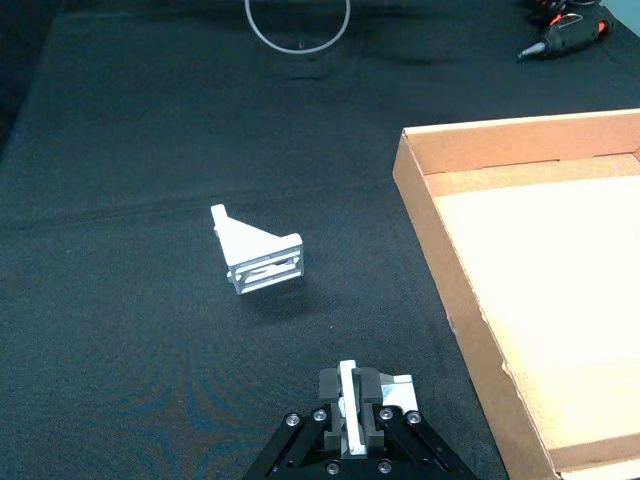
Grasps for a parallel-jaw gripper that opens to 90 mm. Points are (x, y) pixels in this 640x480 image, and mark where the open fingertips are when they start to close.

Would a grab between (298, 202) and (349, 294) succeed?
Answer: No

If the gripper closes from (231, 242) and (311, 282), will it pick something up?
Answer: No

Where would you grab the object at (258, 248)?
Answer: [[245, 214], [279, 316]]

